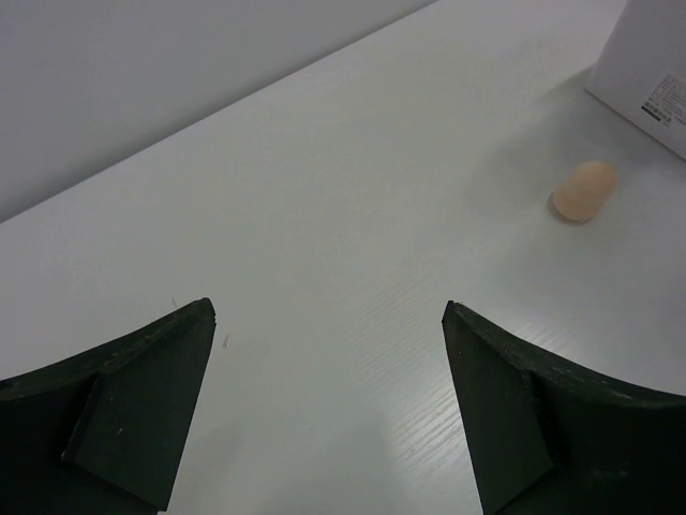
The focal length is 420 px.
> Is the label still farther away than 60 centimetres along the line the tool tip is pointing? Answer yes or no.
No.
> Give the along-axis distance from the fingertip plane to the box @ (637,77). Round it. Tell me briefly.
About 29 centimetres, forward only.
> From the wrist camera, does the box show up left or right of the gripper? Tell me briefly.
For the box, it's right.
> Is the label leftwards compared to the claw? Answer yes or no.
No.
